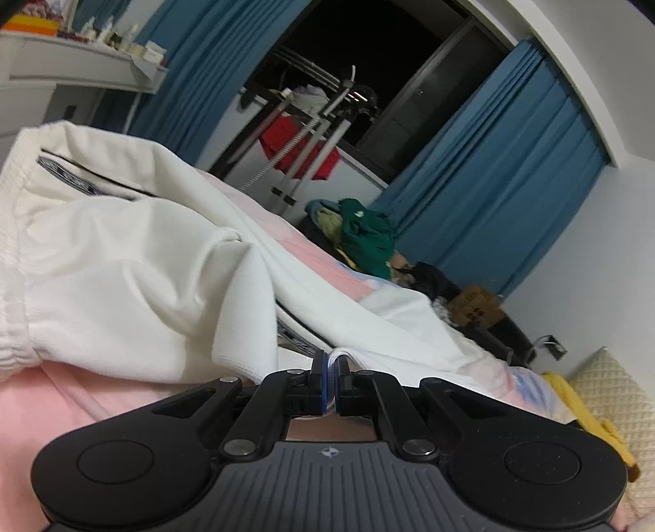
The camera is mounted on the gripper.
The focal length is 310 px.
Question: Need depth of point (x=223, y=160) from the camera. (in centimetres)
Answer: 98.1

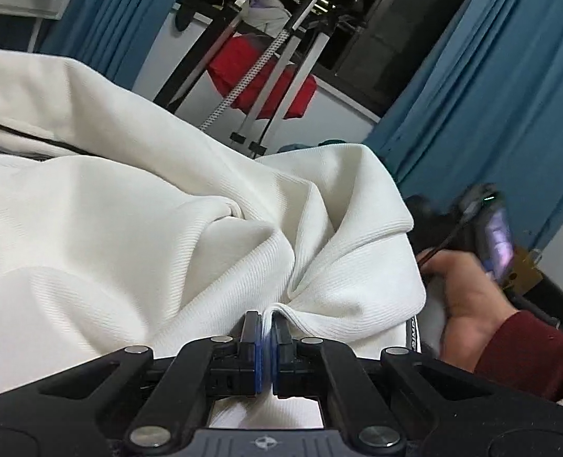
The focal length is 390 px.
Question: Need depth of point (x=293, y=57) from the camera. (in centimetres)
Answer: 119.9

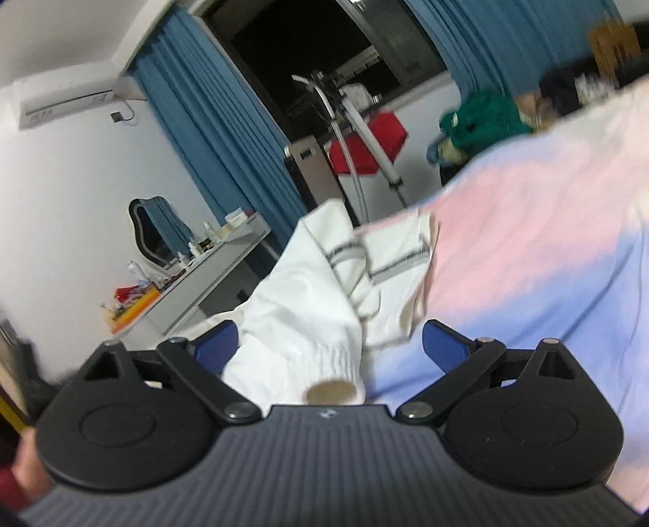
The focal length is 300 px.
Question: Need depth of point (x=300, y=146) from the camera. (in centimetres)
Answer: 117.5

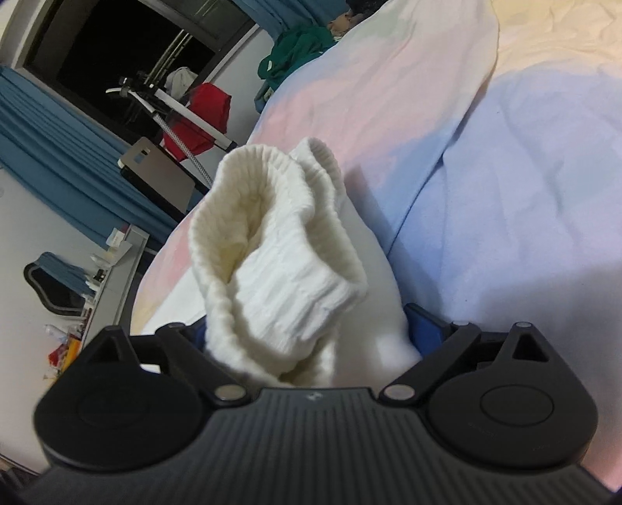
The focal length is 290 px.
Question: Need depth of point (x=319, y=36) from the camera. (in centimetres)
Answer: 105.0

